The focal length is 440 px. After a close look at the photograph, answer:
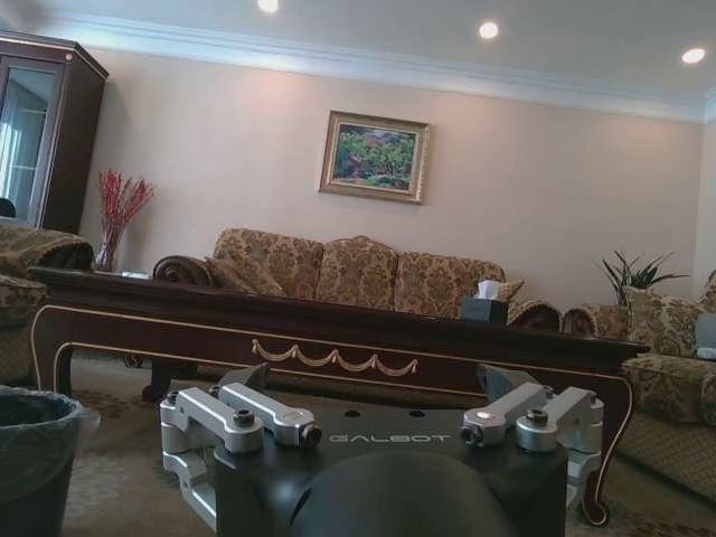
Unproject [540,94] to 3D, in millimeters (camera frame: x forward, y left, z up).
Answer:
(3424, -1486, 1404)

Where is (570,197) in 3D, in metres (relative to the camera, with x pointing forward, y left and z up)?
(3.360, -1.680, 0.578)

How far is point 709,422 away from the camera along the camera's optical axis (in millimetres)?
1368

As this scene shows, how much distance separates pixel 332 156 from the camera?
3.349 m

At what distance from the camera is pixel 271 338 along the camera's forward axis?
116.9cm

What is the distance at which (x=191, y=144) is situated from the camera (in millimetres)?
3346

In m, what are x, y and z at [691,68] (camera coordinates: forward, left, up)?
(3.106, -2.434, 1.461)

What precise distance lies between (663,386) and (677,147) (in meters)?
2.765

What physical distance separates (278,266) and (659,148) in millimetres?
3105

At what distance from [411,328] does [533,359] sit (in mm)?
344

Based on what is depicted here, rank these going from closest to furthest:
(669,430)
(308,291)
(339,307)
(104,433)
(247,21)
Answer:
(339,307)
(104,433)
(669,430)
(308,291)
(247,21)

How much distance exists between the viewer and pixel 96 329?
1160mm

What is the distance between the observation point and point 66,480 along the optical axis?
73.9 centimetres

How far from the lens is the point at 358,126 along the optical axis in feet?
11.042

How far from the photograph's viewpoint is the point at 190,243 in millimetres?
3284

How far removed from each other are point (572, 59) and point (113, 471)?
3.677 m

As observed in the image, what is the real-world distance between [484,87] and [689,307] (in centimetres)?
222.5

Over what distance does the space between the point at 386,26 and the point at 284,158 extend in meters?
1.190

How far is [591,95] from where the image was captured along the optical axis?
3425mm

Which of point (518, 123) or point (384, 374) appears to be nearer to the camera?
point (384, 374)

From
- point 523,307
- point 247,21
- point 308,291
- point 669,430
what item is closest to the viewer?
point 669,430

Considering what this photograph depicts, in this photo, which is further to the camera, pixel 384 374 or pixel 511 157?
pixel 511 157

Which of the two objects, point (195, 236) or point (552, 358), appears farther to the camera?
point (195, 236)
